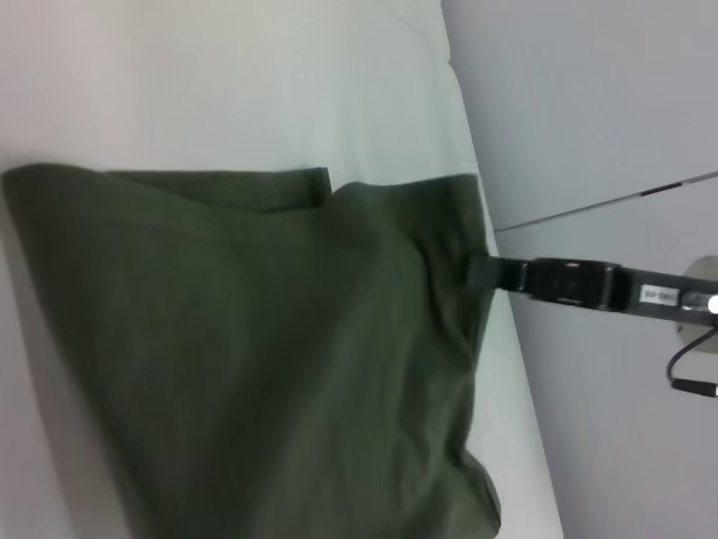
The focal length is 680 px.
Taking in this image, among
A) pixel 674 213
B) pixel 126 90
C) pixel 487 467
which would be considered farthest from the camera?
pixel 674 213

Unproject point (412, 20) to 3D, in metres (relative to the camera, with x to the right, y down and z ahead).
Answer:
(0.061, -0.251, 0.683)

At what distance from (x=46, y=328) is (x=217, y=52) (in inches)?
7.29

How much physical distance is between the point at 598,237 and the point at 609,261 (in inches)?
1.11

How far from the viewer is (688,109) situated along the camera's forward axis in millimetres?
701

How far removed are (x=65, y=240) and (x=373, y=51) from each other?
390mm

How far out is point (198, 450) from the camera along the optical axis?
0.243m

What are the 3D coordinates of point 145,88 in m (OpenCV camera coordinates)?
(-0.088, -0.079, 0.294)

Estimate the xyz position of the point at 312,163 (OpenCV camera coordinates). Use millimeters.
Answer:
(-23, -67, 417)

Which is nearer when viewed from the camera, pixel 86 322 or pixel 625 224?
pixel 86 322

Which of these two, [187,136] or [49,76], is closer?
[49,76]

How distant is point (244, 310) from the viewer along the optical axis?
298 mm

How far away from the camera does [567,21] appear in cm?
75.3

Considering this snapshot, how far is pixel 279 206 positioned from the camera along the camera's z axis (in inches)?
14.38

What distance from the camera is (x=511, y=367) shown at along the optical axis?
715 mm

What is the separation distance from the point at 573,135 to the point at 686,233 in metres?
0.155

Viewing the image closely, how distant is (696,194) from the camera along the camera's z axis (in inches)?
27.64

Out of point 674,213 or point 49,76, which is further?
point 674,213

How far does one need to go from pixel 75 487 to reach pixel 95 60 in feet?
0.529

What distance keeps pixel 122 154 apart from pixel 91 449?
114mm

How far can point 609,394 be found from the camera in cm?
75.1

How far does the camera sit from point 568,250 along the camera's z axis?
30.12 inches

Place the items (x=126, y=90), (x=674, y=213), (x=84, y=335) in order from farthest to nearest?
1. (x=674, y=213)
2. (x=126, y=90)
3. (x=84, y=335)
